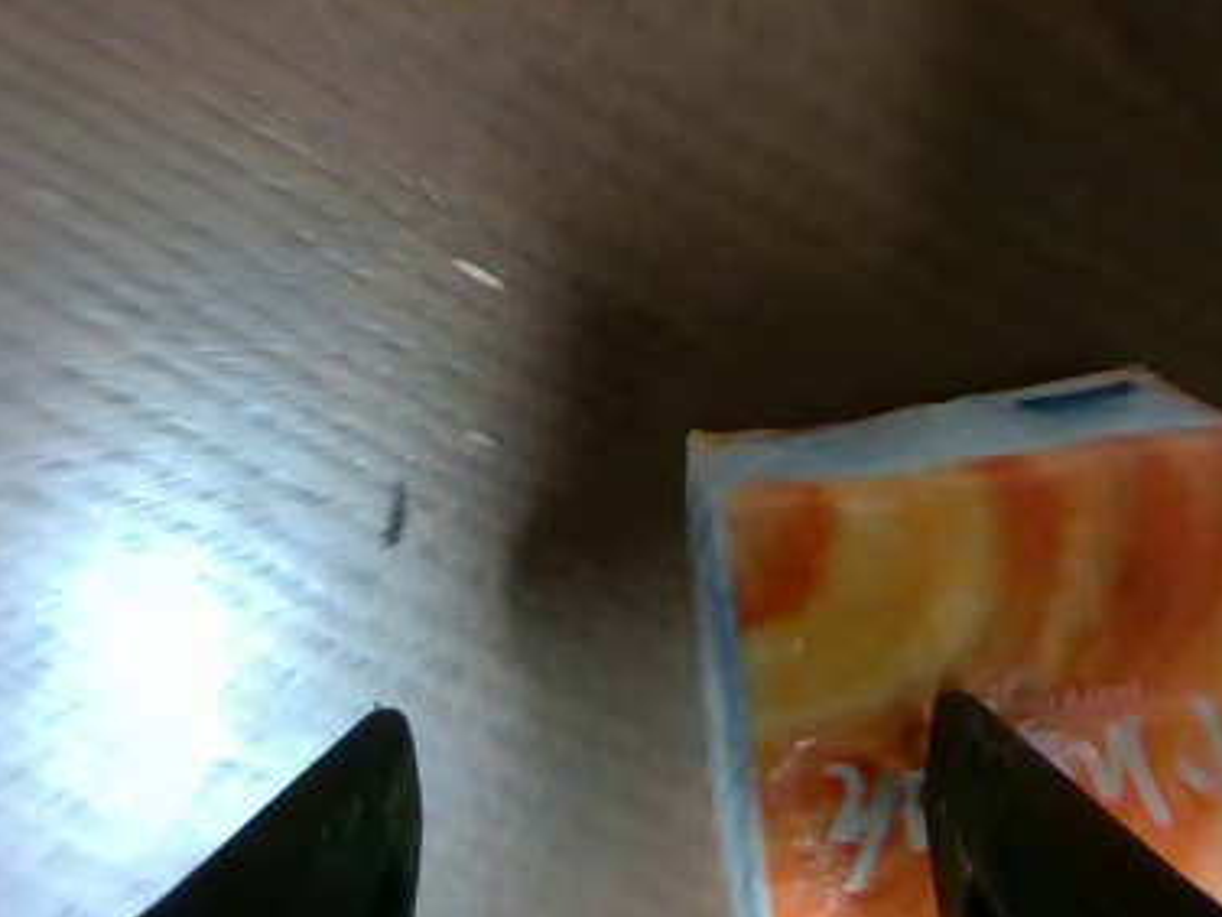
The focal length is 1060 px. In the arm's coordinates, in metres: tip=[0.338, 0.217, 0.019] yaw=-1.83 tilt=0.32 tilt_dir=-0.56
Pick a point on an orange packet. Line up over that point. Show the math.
Orange packet: pixel (989, 544)
Where the gripper would land: (626, 682)
Error right in the image ≈ 0.030 m
Error up in the image ≈ 0.023 m
Image right, in the arm's axes = (cos(yaw), sin(yaw)) = (cos(-1.83), sin(-1.83)) = (-0.256, -0.967)
Image up, in the arm's axes = (-sin(yaw), cos(yaw)) = (0.967, -0.256)
Move = error right * image right + error up * image up = 0.030 * (-0.256, -0.967) + 0.023 * (0.967, -0.256) = (0.015, -0.035) m
Goal = tip + move = (0.338, 0.217) + (0.015, -0.035) = (0.353, 0.182) m
Distance to move = sqrt(0.015^2 + (-0.035)^2) = 0.038 m
Lined up before the move (within 0.02 m)? 0.038 >= 0.02, so no
